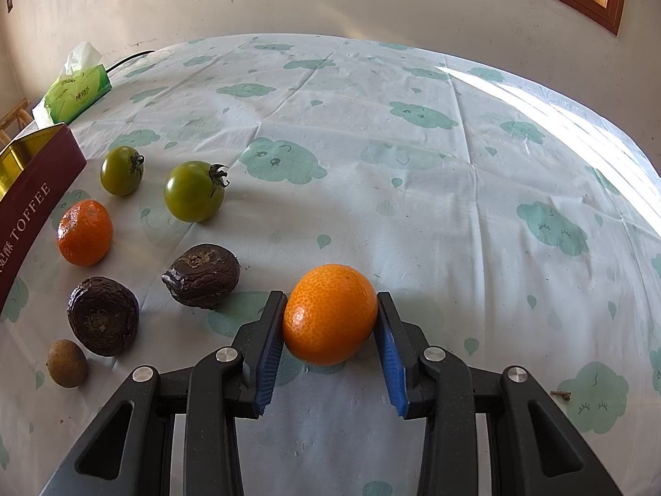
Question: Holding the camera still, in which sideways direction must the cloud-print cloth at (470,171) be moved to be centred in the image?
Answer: left

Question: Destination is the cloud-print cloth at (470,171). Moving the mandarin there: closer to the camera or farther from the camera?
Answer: farther

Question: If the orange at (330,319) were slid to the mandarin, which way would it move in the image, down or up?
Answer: up

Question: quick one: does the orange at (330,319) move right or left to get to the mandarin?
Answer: left

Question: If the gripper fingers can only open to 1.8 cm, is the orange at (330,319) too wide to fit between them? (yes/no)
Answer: yes

